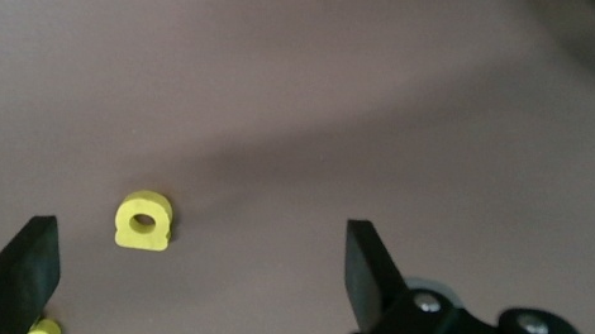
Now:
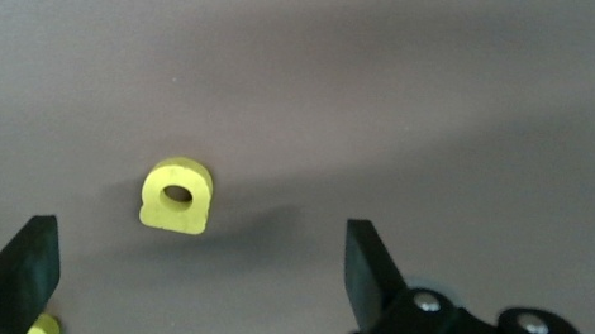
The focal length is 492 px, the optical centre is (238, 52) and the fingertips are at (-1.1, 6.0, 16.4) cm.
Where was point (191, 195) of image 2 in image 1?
[154, 221]
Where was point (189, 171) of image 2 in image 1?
[150, 202]
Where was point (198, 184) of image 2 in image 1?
[158, 211]
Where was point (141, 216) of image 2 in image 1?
[116, 239]
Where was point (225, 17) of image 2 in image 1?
[170, 80]
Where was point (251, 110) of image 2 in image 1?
[197, 152]
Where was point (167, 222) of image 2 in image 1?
[137, 242]
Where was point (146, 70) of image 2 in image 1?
[110, 125]
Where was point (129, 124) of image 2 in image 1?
[101, 168]
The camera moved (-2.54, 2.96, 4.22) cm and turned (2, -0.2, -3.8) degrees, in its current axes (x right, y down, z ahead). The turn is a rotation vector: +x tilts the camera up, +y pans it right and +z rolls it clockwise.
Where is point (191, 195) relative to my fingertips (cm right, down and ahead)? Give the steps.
Match in image 1: (154, 221)
Lens distortion: small
Without the rotation = (154, 221) rotated by (-2, 0.2, 3.8) degrees = (143, 234)
Shift in x = 143 - 191 = -48 px
Pixels from centre = 143 - 238 = -95 px
Depth = (focal length * move right - pixels from centre * move ahead) / shift = (492 * (-2.54) - (-95) * 4.22) / (-48) = (-1249.68 - (-400.9)) / (-48) = -848.78 / (-48) = 17.7 cm
Right of the camera = (x - centre x) * depth / focal length = (191 - 238) * 17.7 / 492 = -1.7 cm
Down from the camera = (y - centre y) * depth / focal length = (195 - 52) * 17.7 / 492 = 5.1 cm
From the fingertips = (right, down, depth) - fingertips = (-1.7, 5.1, 17.7) - (-1.1, 6.0, 16.4) = (-0.6, -0.9, 1.3) cm
Between the fingers? maybe
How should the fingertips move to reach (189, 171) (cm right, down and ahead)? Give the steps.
Match in image 1: (150, 202)
Lens distortion: small
Without the rotation = (150, 202) rotated by (-2, 0.2, 3.8) degrees = (140, 215)
Shift in x = 140 - 189 = -49 px
Pixels from centre = 140 - 238 = -98 px
Depth = (focal length * move right - pixels from centre * move ahead) / shift = (492 * (-2.54) - (-98) * 4.22) / (-49) = (-1249.68 - (-413.56)) / (-49) = -836.12 / (-49) = 17.1 cm
Right of the camera = (x - centre x) * depth / focal length = (189 - 238) * 17.1 / 492 = -1.7 cm
Down from the camera = (y - centre y) * depth / focal length = (171 - 52) * 17.1 / 492 = 4.1 cm
From the fingertips = (right, down, depth) - fingertips = (-1.7, 4.1, 17.1) - (-1.1, 6.0, 16.4) = (-0.6, -1.9, 0.7) cm
Between the fingers? maybe
